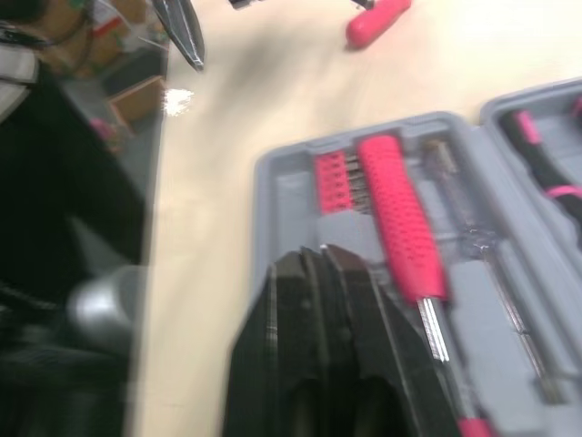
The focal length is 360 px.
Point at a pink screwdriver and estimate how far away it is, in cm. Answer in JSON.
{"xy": [411, 249], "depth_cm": 14.8}
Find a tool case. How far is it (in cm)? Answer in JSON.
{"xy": [532, 237], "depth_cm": 13.4}
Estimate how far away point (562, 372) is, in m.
0.109
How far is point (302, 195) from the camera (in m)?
0.194
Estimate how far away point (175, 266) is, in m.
0.189
